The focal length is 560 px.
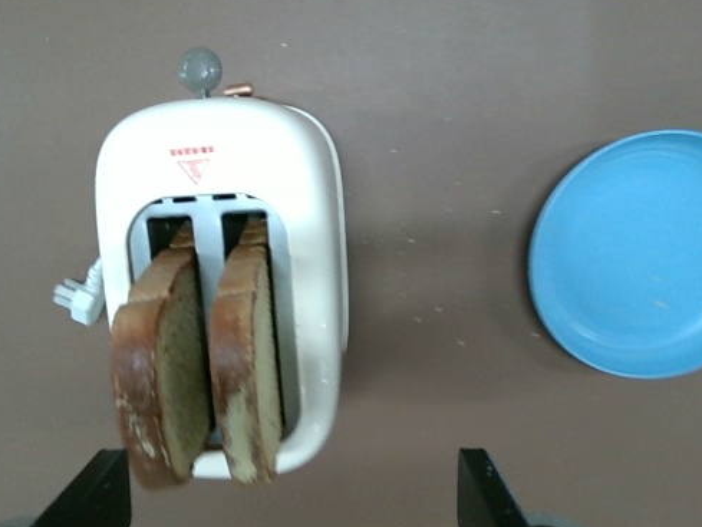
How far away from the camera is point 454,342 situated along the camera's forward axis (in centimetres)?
48.2

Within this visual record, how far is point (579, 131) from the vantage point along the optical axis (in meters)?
0.443

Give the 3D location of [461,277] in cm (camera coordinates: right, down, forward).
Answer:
(9.2, 1.2, 46.9)

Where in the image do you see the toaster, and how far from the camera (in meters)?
[305,244], 0.303 meters

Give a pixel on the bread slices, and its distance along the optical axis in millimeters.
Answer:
(193, 365), 298 millimeters

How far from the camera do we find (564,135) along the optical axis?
444 mm

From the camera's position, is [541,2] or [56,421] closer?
[541,2]

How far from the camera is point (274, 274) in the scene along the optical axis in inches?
12.09

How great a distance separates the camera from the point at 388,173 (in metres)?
0.451

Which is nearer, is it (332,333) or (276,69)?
(332,333)

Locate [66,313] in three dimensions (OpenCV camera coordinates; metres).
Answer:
(-0.249, 0.044, 0.478)

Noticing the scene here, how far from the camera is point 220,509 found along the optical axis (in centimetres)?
51.9

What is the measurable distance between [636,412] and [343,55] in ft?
1.291

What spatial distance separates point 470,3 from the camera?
423 mm

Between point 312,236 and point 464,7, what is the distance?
24.2 centimetres

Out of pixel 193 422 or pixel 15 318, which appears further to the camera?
pixel 15 318

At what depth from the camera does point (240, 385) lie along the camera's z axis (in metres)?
0.234

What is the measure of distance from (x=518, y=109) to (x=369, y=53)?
126 mm

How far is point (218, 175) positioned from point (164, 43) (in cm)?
20.4
